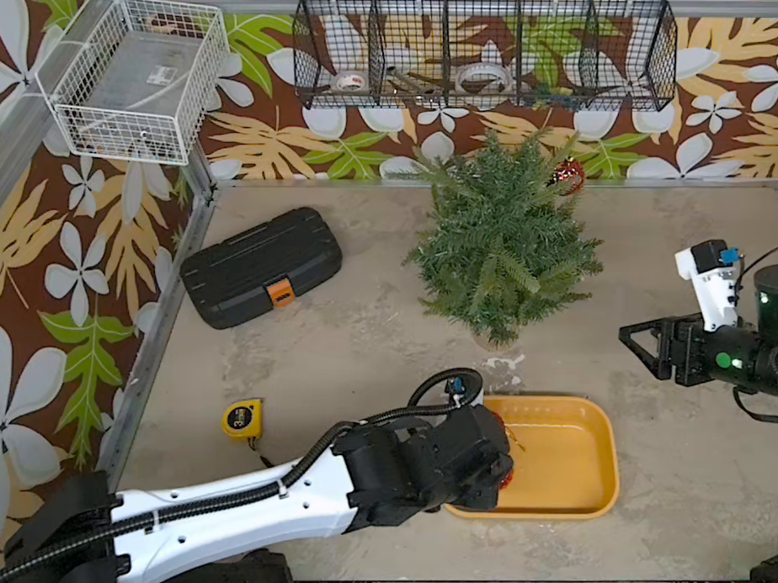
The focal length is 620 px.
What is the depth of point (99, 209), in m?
0.92
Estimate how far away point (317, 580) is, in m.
0.79
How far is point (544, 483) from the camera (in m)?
0.84
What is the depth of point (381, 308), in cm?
105.1
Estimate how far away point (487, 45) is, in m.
1.01
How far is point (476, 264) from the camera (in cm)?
77.0
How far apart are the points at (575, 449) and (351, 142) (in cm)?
69.9
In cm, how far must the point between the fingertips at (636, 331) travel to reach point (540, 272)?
15.3
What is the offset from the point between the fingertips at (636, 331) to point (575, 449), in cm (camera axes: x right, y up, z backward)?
-4.2, -19.4, -16.7
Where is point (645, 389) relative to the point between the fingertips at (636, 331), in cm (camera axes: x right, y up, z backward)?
7.9, -12.4, -23.7
